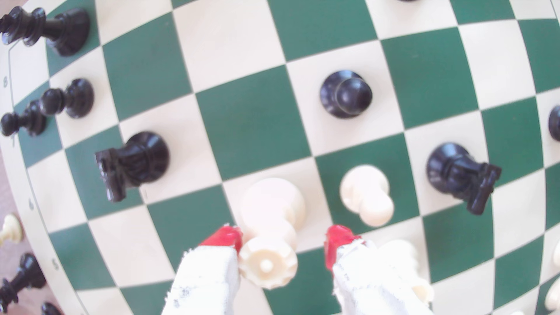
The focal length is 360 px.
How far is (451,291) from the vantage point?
0.153 m

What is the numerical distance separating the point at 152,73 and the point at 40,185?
0.092 m

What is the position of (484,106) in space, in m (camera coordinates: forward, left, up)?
(0.135, -0.083, 0.025)

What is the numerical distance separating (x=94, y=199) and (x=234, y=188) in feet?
0.231

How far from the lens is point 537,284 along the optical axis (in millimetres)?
154

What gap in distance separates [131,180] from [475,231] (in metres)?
0.149

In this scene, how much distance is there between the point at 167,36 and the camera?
13.0 centimetres

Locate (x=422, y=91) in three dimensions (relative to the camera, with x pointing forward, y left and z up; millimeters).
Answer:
(134, -52, 30)

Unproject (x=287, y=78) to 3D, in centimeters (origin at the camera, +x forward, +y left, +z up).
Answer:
(13.4, 0.3, 3.3)

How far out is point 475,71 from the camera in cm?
13.2

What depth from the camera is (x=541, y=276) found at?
0.500 ft

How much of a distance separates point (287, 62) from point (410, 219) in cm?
8.2

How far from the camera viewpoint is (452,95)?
134mm

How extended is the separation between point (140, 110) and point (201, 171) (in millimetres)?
37

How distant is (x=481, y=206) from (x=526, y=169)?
6.1 cm

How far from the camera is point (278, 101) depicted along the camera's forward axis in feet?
0.446

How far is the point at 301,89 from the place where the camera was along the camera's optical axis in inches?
5.31

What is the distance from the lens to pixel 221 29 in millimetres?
130
